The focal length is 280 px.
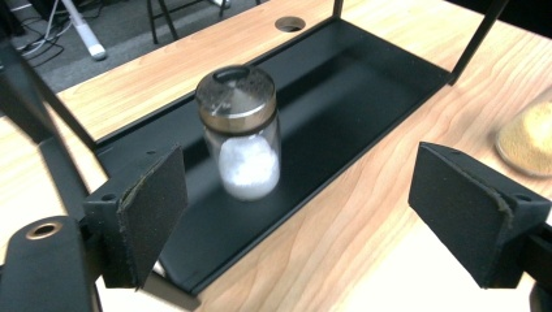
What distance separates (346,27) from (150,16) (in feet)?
5.283

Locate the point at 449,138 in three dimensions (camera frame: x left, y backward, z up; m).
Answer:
(-0.176, -0.284, 0.018)

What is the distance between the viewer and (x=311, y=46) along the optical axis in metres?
0.384

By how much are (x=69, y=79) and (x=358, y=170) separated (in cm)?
172.2

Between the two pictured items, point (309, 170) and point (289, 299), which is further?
point (309, 170)

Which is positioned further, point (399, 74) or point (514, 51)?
point (514, 51)

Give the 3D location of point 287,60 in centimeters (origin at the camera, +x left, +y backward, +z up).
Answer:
(-1.4, -36.6, 12.4)

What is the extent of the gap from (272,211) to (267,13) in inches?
14.24

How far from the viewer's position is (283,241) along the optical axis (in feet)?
0.718

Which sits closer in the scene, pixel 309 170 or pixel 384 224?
pixel 384 224

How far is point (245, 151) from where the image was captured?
7.98 inches

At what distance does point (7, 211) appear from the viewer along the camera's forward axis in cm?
25.4

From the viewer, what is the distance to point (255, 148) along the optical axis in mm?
204

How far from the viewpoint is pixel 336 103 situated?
314 mm

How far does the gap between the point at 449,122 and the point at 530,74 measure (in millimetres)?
153

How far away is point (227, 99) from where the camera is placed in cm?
18.6

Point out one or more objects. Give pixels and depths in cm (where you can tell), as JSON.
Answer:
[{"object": "black two-tier rack", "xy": [352, 98], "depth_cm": 31.8}, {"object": "small glass jar", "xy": [241, 133]}]

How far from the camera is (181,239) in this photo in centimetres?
22.3
